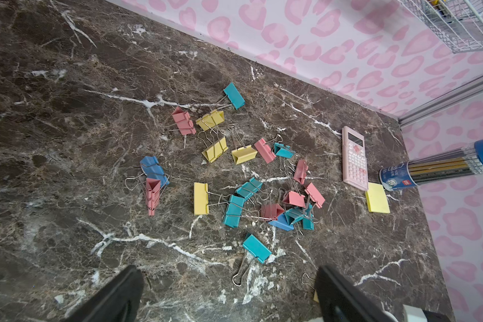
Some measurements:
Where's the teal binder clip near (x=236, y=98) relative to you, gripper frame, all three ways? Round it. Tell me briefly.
0.02 m to the right, 0.03 m up and 0.38 m forward.

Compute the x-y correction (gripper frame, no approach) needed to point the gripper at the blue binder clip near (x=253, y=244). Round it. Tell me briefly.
Move 0.04 m to the right and 0.18 m down.

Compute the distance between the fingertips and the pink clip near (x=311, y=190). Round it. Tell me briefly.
0.38 m.

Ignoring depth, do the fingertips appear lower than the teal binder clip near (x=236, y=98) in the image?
Yes.

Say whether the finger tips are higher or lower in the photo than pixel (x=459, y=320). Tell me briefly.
In the photo, the finger tips appear higher than pixel (x=459, y=320).

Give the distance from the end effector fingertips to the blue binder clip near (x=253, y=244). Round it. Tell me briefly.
Looks like 0.26 m.

